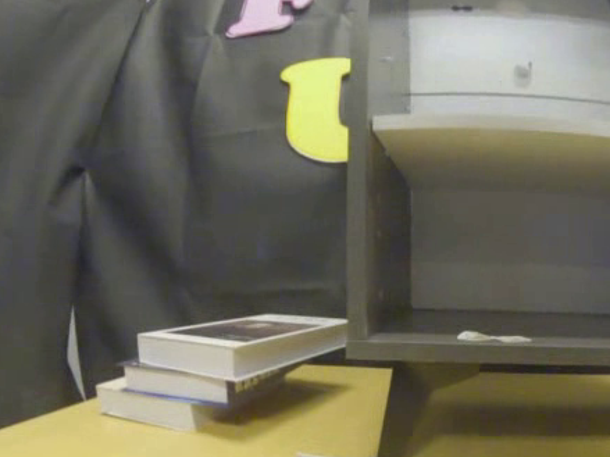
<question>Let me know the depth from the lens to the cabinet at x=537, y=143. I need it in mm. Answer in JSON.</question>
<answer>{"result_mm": 370}</answer>
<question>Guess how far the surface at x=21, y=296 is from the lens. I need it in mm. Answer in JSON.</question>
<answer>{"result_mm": 881}</answer>
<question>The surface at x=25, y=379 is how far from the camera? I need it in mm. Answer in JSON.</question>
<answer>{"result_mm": 838}</answer>
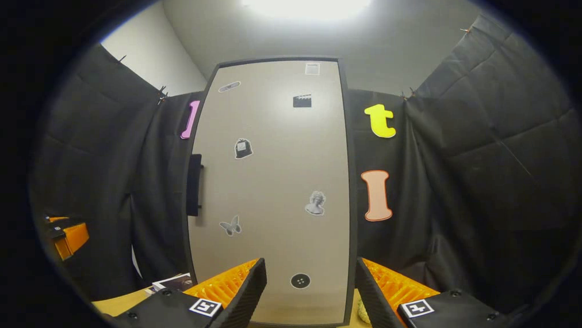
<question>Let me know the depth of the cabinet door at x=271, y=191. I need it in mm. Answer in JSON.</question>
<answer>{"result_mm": 373}</answer>
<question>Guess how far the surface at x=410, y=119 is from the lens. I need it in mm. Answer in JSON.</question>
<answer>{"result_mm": 954}</answer>
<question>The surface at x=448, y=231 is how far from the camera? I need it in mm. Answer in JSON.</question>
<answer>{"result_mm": 563}</answer>
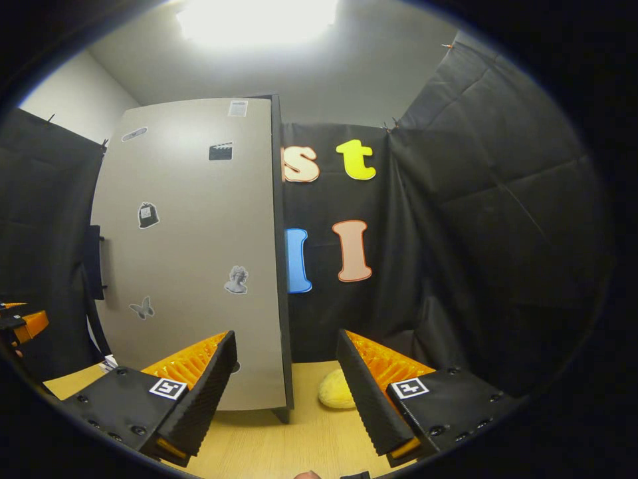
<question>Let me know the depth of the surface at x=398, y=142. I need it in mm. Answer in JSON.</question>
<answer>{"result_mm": 905}</answer>
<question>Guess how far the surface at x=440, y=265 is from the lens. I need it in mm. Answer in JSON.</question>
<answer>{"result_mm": 713}</answer>
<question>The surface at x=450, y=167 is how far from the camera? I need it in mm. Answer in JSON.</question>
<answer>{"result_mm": 580}</answer>
